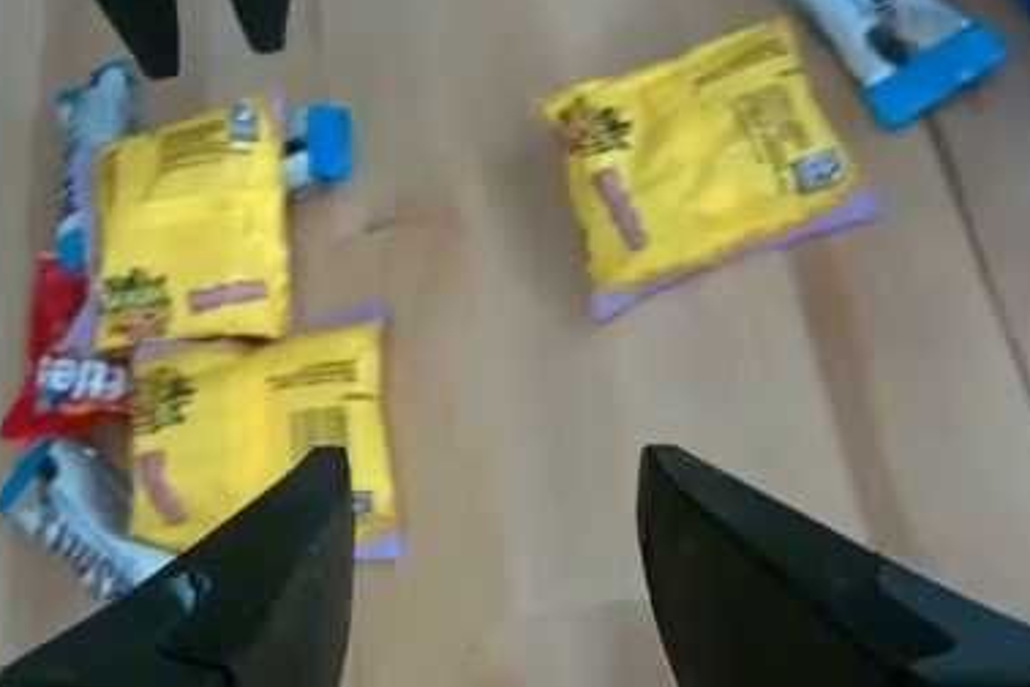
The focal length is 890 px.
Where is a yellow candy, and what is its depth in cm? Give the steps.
Pixel: (707, 159)
Endpoints: (571, 197), (822, 116)
Size in the image = √((822 - 571)² + (197 - 116)²) = 264 px
Actual size ≈ 6.9 cm
Depth = focal length · actual size / size in the image = 890 · 6.9 / 264 = 23.3 cm
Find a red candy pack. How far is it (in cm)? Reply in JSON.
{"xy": [77, 380], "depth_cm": 27.2}
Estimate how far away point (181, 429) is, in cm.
24.6
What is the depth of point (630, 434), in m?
0.236
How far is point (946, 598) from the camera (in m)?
0.068
